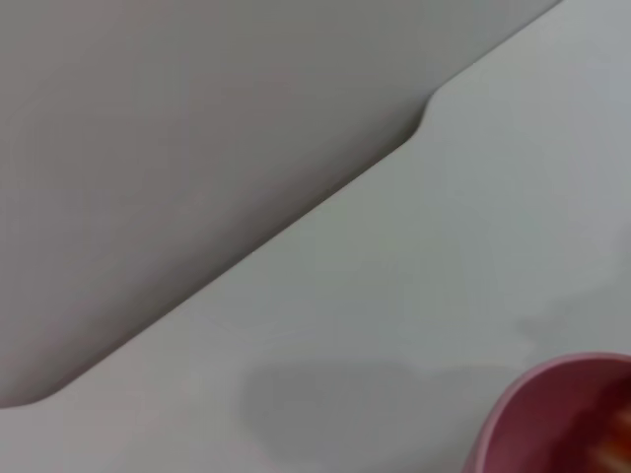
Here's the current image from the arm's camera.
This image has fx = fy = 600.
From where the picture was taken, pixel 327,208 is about 445 millimetres away.
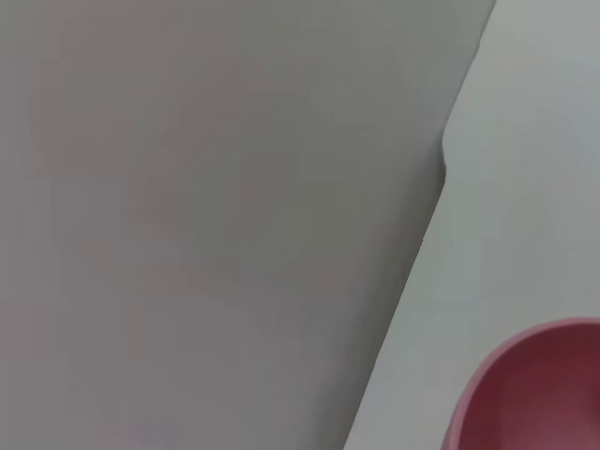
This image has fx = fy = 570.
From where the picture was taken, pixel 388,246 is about 484 millimetres away.
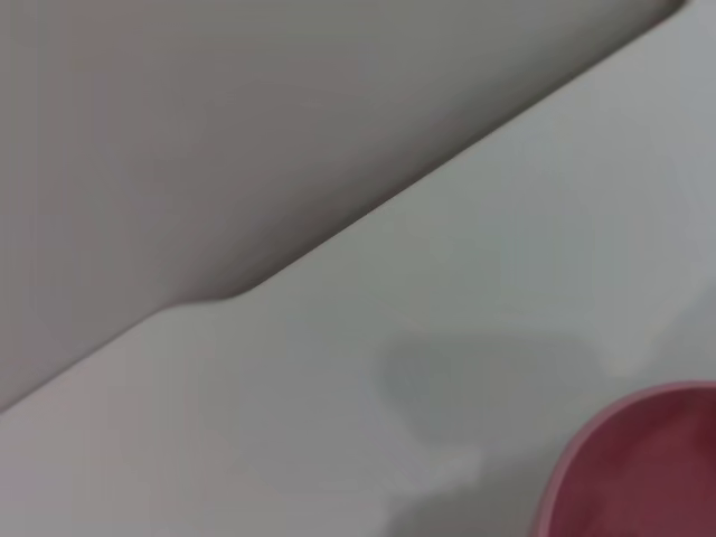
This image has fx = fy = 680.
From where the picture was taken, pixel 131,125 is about 308 millimetres away.
